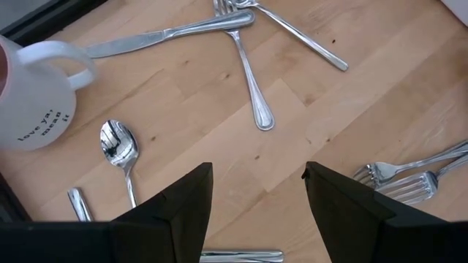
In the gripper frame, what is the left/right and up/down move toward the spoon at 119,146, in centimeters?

13.4 centimeters to the left and 4.3 centimeters down

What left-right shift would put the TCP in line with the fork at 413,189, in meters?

0.187 meters to the right

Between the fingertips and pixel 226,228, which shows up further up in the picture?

the fingertips

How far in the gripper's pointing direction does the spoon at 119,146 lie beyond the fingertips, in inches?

5.2 inches

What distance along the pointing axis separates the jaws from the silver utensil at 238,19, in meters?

0.221 meters

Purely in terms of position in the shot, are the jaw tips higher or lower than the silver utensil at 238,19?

lower

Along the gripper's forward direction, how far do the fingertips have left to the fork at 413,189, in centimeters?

12.8 centimeters

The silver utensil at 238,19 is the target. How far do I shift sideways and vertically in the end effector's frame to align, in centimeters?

0.8 centimeters to the left and 8.8 centimeters up

